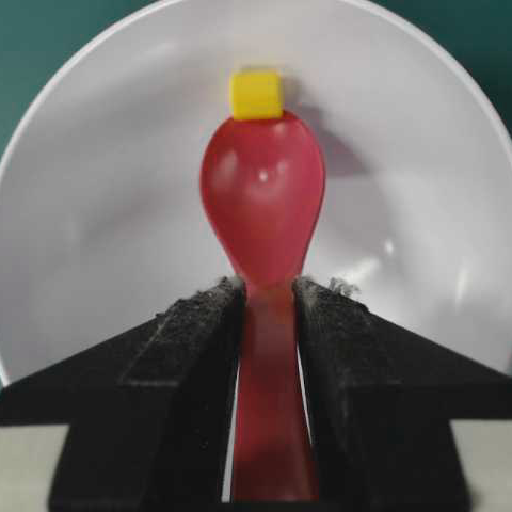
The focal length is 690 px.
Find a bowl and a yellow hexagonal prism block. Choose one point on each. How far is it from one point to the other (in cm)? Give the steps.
Bowl: at (72, 213), depth ≈ 21.8 cm
Yellow hexagonal prism block: at (256, 94), depth ≈ 20.0 cm
Offset across the image ≈ 6.7 cm
Depth offset = 21.8 − 20.0 = 1.8 cm
Straight-line distance = √(offset across the image² + depth offset²) = √(6.7² + 1.8²) = 6.9 cm
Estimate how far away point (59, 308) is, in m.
0.215
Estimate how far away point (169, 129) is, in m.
0.226
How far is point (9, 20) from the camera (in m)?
0.275
